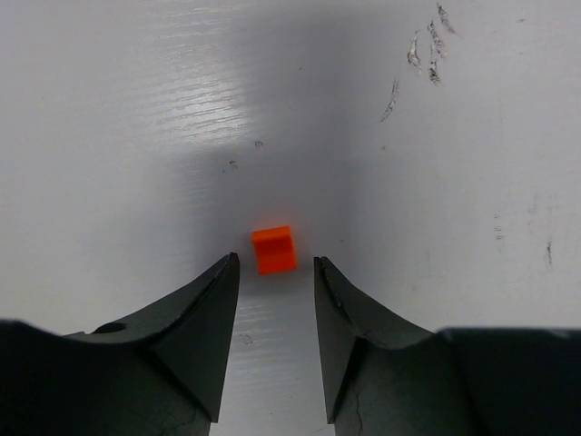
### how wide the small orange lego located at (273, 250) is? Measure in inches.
Approx. 0.7 in.

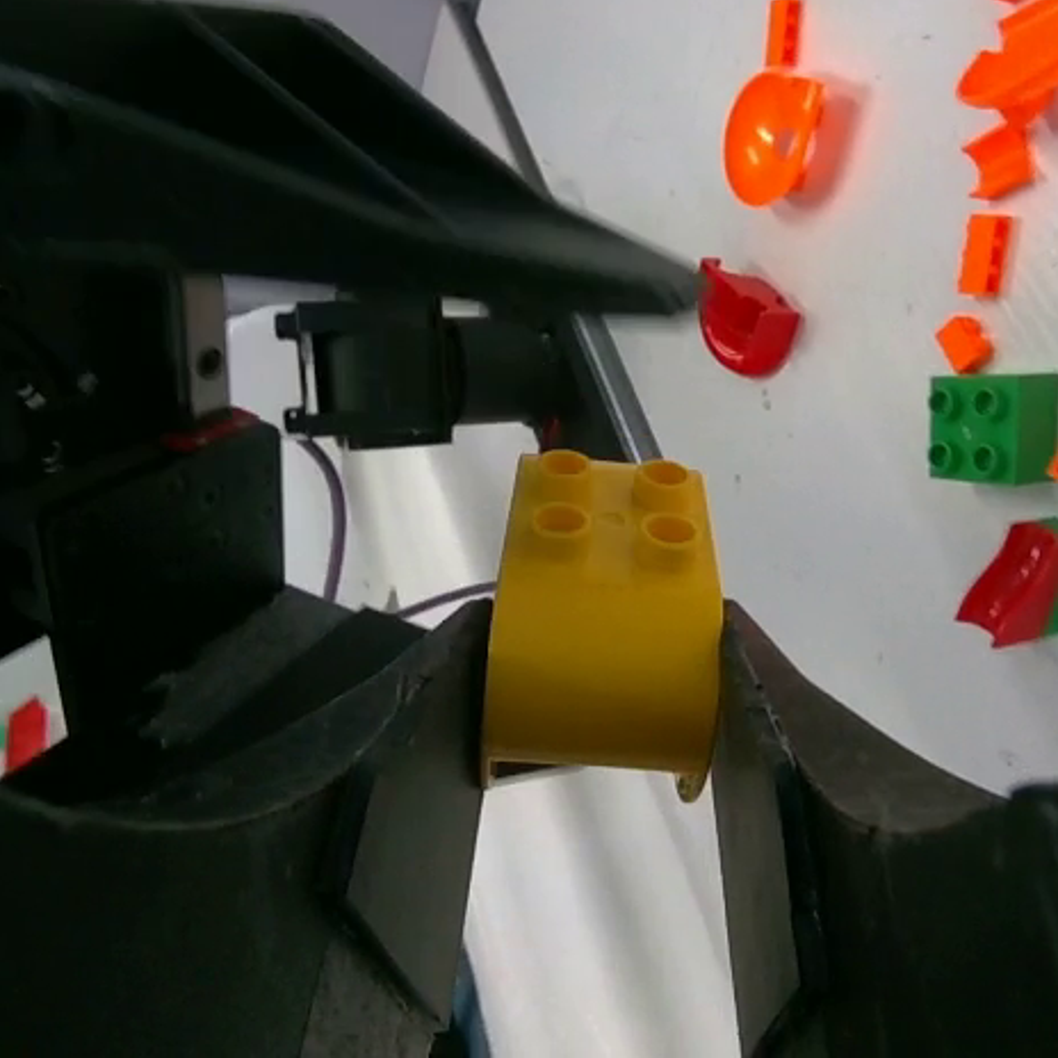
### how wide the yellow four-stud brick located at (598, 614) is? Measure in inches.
Approx. 1.3 in.

